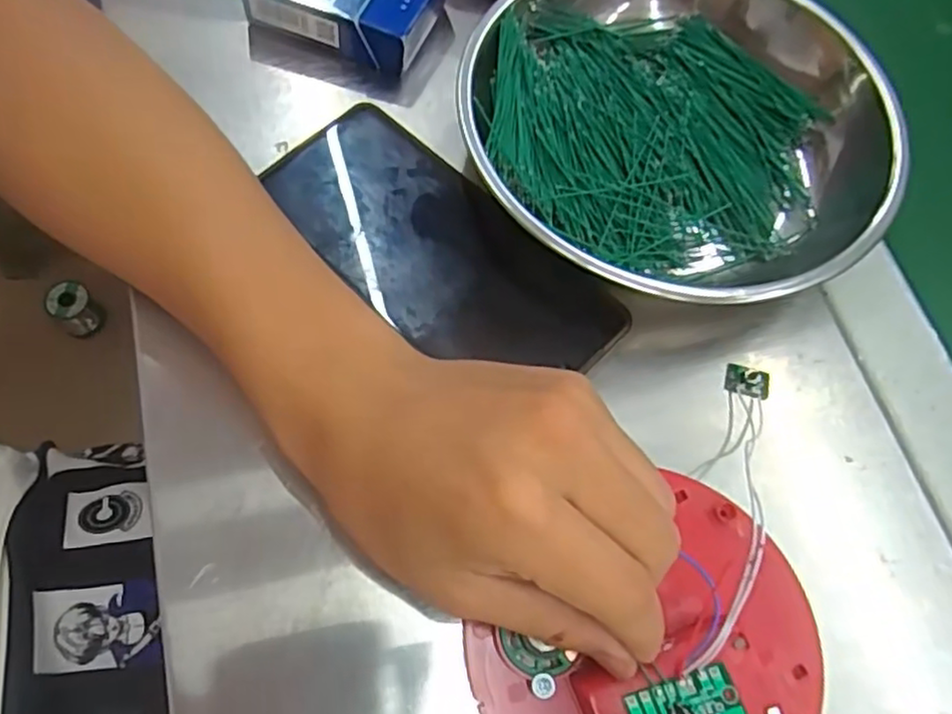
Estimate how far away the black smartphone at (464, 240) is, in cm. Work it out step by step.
Opposite edges: (293, 148), (581, 372)
Actual size across the line of sight ~ 15.6 cm
Size in the image = sqrt((581 - 293)**2 + (372 - 148)**2) = 365 px
Focal length ~ 670 px
Depth = focal length * actual size / size in the image = 670 * 15.6 / 365 = 28.6 cm
